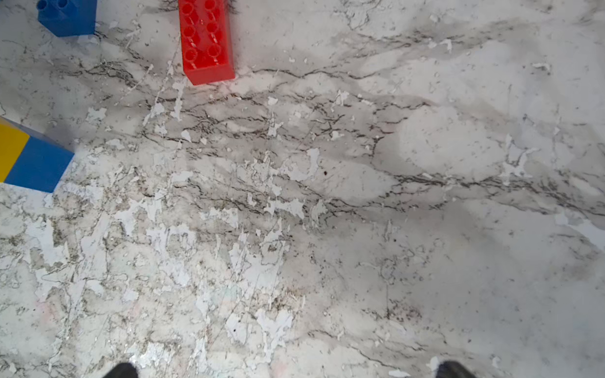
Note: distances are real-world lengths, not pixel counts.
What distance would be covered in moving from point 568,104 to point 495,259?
106 millimetres

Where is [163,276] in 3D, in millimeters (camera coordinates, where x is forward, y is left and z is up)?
(214, 94, -55)

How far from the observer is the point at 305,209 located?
0.220m

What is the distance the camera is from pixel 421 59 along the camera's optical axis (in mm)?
235

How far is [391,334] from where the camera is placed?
206 millimetres

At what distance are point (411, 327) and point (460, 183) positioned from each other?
9.1 cm

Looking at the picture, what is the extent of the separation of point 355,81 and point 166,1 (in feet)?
0.513

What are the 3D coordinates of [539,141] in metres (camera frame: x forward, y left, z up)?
(0.224, -0.150, 0.028)

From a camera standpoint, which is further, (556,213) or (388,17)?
(388,17)

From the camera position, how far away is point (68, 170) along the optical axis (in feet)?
0.749

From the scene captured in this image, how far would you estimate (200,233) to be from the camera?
0.219 metres

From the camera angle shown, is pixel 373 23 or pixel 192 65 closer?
pixel 192 65

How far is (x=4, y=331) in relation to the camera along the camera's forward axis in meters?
0.211

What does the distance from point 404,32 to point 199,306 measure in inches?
8.82

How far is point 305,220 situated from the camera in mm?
218

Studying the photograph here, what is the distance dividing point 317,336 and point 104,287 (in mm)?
147

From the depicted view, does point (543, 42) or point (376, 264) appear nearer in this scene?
point (376, 264)

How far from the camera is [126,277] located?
0.215 metres

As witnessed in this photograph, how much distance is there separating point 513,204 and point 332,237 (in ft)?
0.375

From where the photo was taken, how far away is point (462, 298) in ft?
0.685

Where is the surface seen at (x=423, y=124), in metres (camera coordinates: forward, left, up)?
(0.227, -0.080, 0.040)
